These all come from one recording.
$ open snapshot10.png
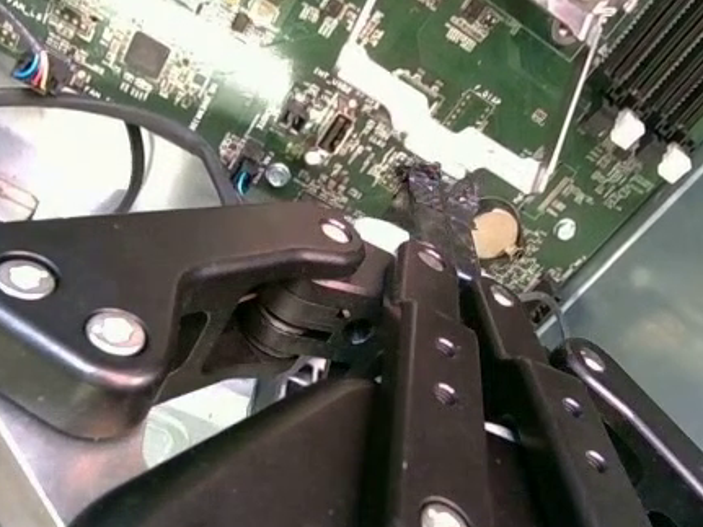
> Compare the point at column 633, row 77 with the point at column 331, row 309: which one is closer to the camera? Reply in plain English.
The point at column 331, row 309 is nearer.
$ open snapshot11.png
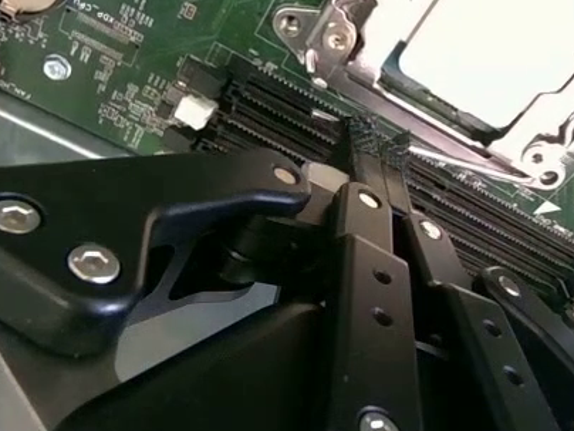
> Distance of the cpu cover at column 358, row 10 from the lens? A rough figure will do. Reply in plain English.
Depth: 144 mm.
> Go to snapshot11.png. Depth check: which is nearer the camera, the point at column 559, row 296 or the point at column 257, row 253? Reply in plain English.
That's the point at column 257, row 253.
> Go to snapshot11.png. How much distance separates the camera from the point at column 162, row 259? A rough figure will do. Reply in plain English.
It's 97 mm away.
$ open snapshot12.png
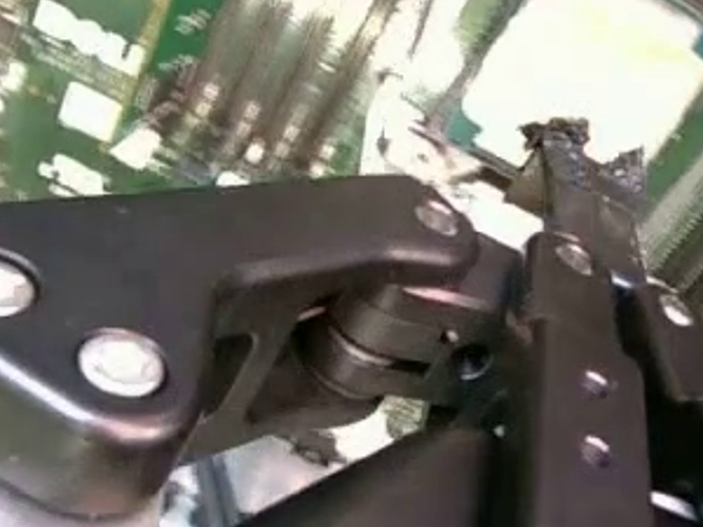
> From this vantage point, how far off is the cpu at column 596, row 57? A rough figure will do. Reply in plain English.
Estimated at 193 mm.
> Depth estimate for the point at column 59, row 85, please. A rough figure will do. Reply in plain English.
The depth is 230 mm.
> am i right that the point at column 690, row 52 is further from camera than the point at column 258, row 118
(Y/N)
N
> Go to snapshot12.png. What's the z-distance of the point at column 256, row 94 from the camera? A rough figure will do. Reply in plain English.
I'd estimate 217 mm.
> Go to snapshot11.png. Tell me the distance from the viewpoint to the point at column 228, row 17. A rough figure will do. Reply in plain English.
Close to 153 mm.
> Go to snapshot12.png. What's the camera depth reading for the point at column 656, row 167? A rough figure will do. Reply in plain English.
I'd say 211 mm.
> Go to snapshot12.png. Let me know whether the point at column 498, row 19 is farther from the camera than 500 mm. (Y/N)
N
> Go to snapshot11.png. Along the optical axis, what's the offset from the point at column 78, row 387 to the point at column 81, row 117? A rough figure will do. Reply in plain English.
About 106 mm.
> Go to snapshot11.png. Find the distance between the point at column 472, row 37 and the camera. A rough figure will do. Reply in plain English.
Depth: 141 mm.
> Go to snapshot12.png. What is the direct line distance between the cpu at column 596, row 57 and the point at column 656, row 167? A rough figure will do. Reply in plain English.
The distance is about 34 mm.
